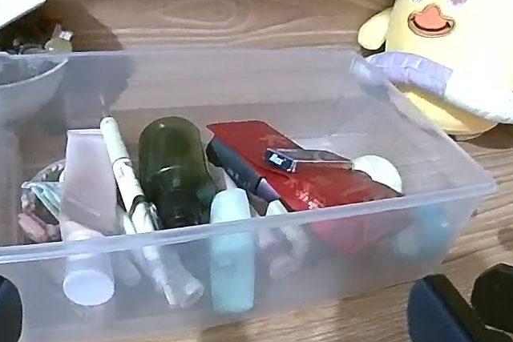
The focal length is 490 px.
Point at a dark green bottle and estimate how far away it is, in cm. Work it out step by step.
Position in the image: (172, 171)
Edges: (140, 184), (206, 163)
Span in pixels = √((206 − 140)² + (184 − 163)²) = 69 px
Actual span ≈ 3.9 cm
Distance from the camera = focal length × actual span / span in pixels = 490 × 3.9 / 69 = 27.7 cm
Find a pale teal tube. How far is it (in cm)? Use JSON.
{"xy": [232, 247], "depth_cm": 19.1}
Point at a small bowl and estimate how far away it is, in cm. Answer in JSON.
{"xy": [9, 94], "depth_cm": 28.7}
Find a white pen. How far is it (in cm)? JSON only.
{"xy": [124, 171], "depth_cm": 26.5}
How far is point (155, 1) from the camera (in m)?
0.403
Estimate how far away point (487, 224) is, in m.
0.323
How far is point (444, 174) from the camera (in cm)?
26.7
